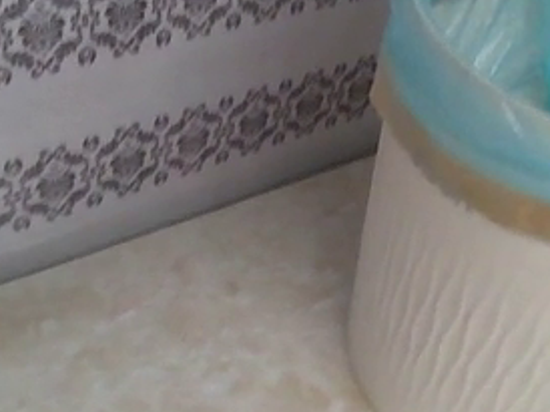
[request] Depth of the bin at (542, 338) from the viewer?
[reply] Approximately 41.6 centimeters.
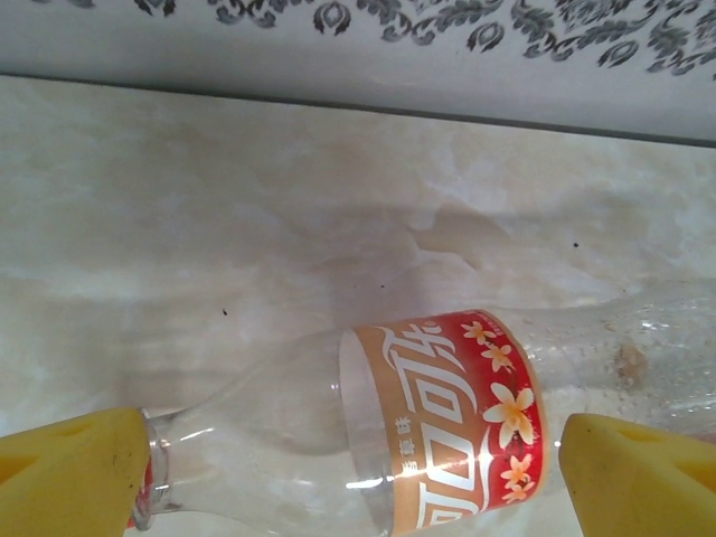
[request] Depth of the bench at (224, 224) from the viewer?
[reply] Approximately 17.5 centimeters.
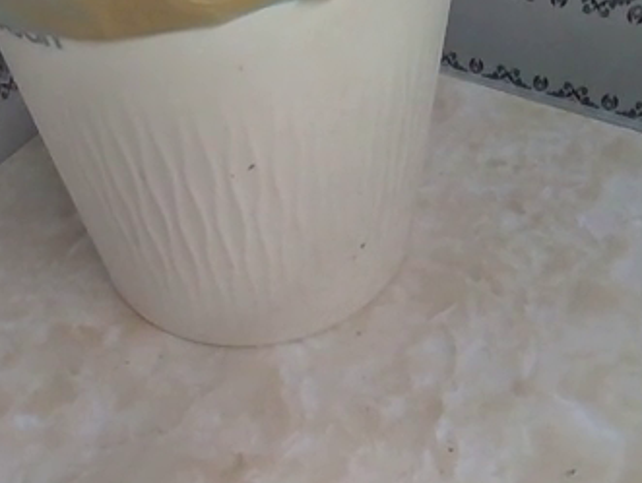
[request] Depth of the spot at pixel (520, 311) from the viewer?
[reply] Approximately 49.5 centimeters.
